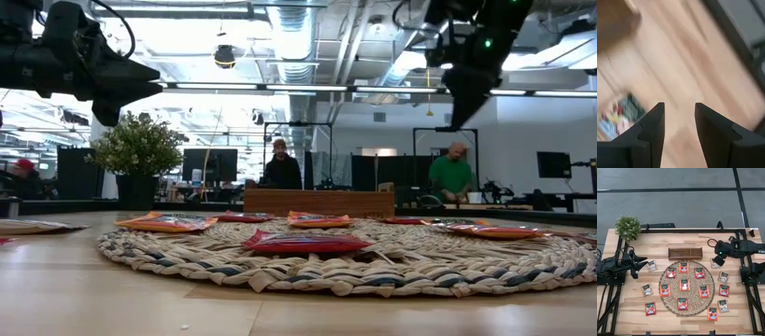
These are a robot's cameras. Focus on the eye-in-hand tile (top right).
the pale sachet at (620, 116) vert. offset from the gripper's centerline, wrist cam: 8.3 centimetres down.
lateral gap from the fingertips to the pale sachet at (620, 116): 8.1 centimetres to the left.
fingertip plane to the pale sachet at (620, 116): 11.5 centimetres.
